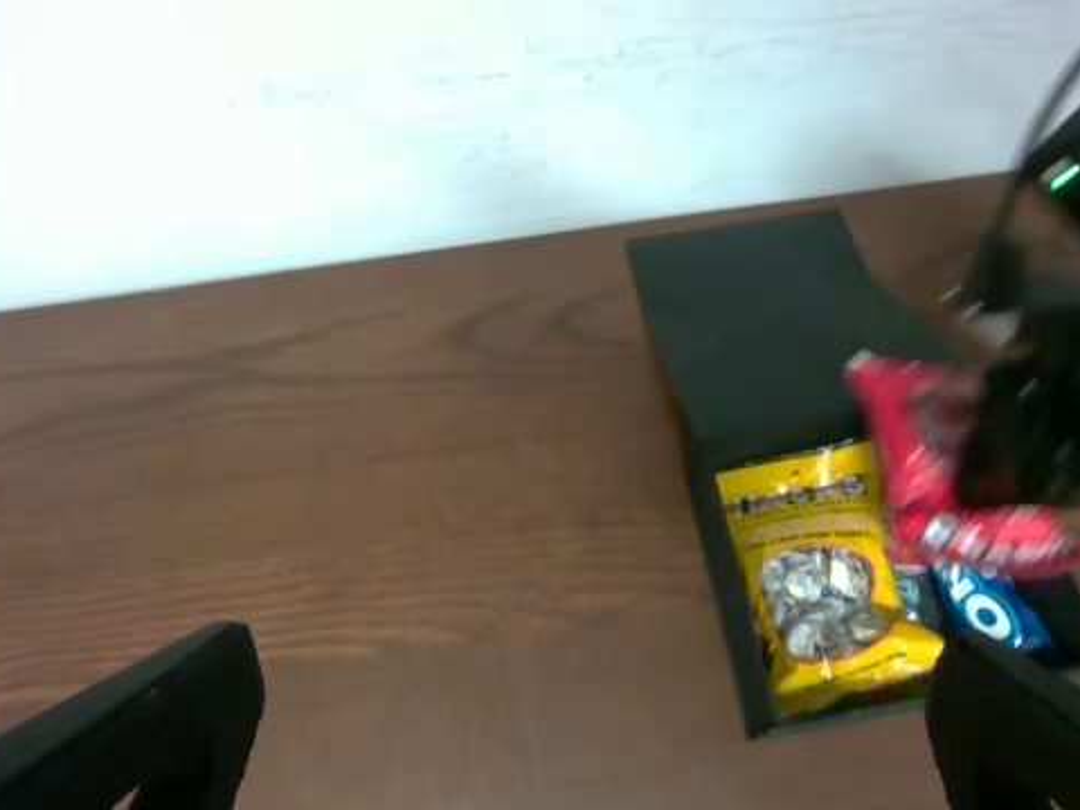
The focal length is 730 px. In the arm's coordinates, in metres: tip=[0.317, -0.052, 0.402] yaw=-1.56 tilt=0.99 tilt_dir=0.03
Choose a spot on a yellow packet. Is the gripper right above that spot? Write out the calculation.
Yellow packet: at (799, 498)
Spot straight below the gripper: (608, 795)
Gap right in the picture ≈ 0.126 m
Gap up in the picture ≈ 0.169 m
Picture right, in the arm's axes = (cos(yaw), sin(yaw)) = (cos(-1.56), sin(-1.56)) = (0.011, -1.000)
Picture up, in the arm's axes = (-sin(yaw), cos(yaw)) = (1.000, 0.011)
Move = gap right · picture right + gap up · picture up = 0.126 · (0.011, -1.000) + 0.169 · (1.000, 0.011) = (0.170, -0.124) m
Target = tip + move = (0.317, -0.052) + (0.170, -0.124) = (0.487, -0.176) m
Distance to move = √(0.170² + (-0.124)²) = 0.210 m
Lined up (within 0.02 m)? 0.210 ≥ 0.02, so no
